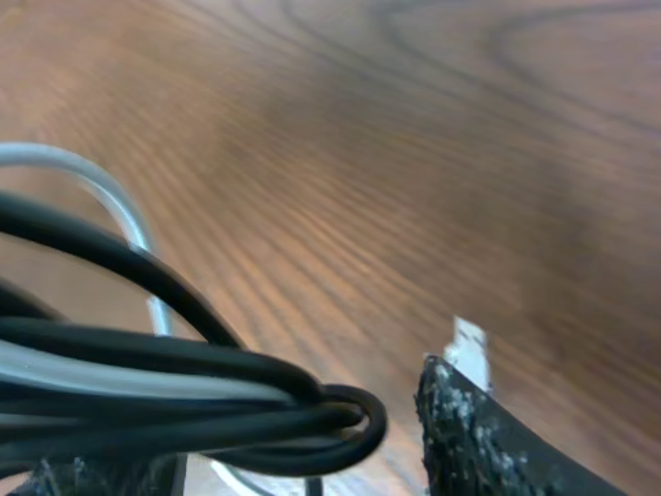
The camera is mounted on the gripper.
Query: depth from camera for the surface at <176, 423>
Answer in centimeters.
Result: approx. 7.8 cm
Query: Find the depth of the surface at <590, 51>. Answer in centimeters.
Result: approx. 24.7 cm
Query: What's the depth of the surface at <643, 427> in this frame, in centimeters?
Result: approx. 17.1 cm
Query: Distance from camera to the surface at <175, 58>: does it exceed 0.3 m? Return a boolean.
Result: true
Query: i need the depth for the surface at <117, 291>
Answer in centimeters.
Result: approx. 31.3 cm
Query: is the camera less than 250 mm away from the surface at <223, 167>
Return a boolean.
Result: false
